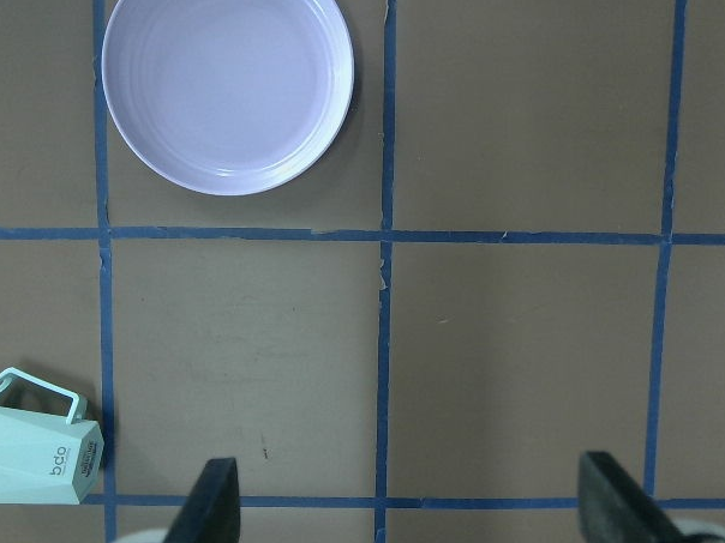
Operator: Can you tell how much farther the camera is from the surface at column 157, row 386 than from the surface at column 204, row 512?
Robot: 37.2 centimeters behind.
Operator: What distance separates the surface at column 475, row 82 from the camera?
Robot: 46.9 centimeters.
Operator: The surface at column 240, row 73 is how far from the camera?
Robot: Somewhere near 46.5 centimeters.
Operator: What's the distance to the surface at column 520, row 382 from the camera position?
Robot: About 49.3 centimeters from the camera.
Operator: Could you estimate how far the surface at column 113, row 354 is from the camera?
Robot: Roughly 48.9 centimeters.
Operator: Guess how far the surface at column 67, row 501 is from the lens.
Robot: That's 44.5 centimeters.
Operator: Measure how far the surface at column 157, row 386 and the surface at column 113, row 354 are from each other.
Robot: About 4.8 centimeters apart.
